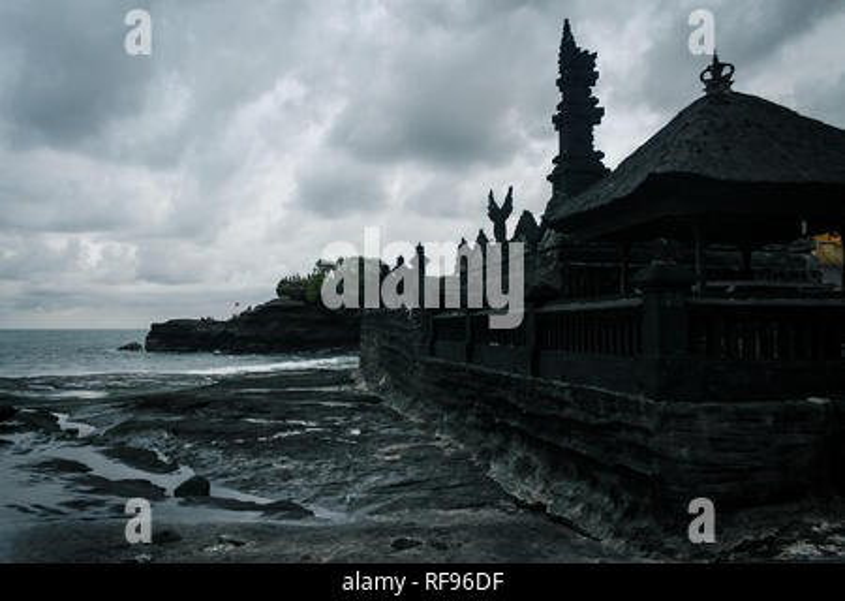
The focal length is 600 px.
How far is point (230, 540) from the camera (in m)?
6.959
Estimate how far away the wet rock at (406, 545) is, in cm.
649.0
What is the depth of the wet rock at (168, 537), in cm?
712.9
